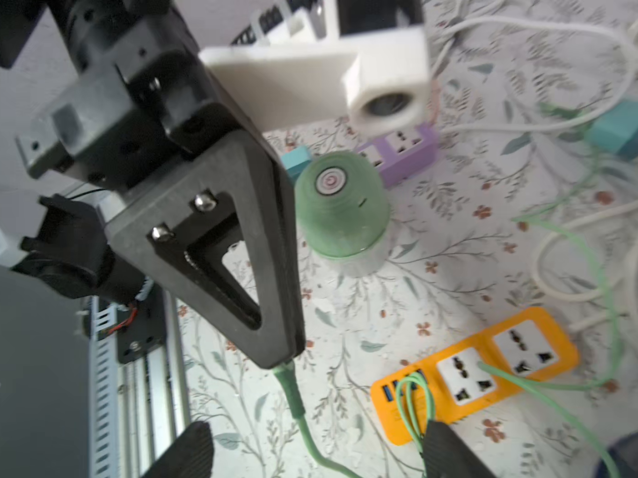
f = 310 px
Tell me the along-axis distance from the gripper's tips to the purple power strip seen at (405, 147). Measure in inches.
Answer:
12.5 in
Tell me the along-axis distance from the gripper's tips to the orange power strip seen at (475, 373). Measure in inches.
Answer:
4.9 in
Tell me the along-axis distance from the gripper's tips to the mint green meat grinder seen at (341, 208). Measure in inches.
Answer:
7.2 in
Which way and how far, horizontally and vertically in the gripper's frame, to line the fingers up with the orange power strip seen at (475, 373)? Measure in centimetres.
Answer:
right by 12.6 cm / down by 9.4 cm
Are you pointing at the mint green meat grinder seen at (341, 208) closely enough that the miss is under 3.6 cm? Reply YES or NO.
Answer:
YES
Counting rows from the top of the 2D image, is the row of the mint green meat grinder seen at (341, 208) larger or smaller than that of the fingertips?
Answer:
smaller
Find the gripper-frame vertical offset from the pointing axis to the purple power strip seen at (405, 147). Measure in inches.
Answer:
up by 1.8 in
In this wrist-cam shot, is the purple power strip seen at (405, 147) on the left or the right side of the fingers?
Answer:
right
